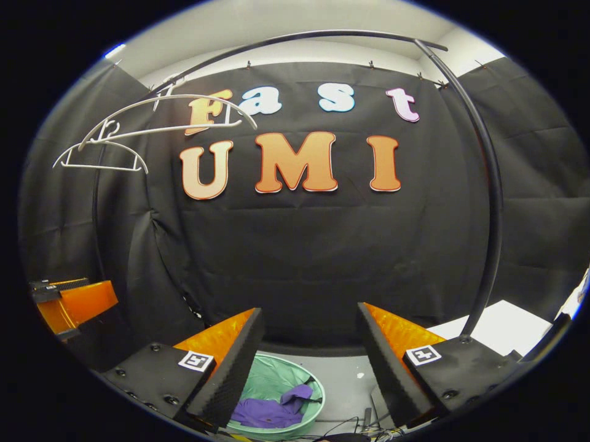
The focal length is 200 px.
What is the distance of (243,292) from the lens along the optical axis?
96.6 centimetres

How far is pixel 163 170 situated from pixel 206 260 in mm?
667

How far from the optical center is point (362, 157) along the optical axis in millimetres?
824

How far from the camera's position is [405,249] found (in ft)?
2.731

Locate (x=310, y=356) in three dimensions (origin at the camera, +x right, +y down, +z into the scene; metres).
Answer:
(0.078, 0.914, 0.902)

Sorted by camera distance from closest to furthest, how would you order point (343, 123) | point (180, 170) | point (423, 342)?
point (423, 342), point (343, 123), point (180, 170)

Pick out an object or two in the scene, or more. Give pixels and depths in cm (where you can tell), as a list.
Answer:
- black cloth wall [314, 245]: 88.3 cm
- floor [343, 380]
- curved black metal rail [493, 182]
- white cabinet [502, 325]

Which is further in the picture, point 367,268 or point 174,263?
point 174,263

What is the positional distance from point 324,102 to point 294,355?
1.606 meters

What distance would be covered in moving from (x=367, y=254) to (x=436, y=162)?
2.123 ft

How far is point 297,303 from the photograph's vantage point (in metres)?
0.931

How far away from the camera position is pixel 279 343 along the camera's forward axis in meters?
0.966

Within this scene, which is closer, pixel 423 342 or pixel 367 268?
pixel 423 342

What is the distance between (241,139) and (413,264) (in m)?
1.114

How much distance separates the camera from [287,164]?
33.55 inches

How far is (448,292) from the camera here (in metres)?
0.804

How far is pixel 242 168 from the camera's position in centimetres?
88.6

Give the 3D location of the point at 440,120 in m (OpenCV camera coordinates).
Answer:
(0.808, -0.657, 0.738)
